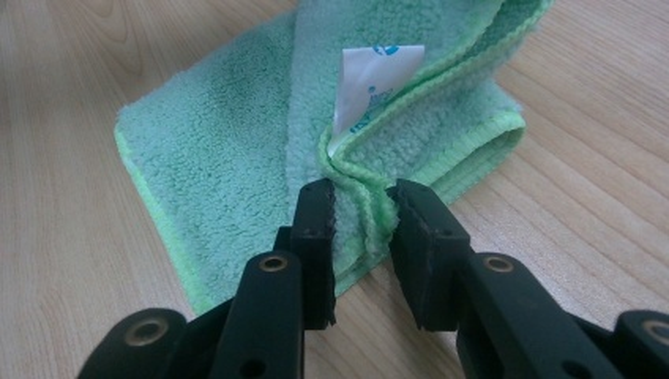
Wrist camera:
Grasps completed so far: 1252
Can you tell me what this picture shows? A black two-fingered gripper is pinching a folded cloth on a surface with a wood-grain pattern.
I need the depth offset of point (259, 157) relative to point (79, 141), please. -5.1 cm
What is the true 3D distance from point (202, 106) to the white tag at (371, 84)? 9.1 cm
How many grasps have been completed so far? 1252 grasps
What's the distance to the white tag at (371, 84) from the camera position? 8.7 cm
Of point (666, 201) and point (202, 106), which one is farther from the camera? point (202, 106)
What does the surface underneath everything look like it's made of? It looks like light wood or a wood-grain laminate.
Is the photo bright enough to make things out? Yes, the lighting is soft and a little dim, but things are clear enough to see.
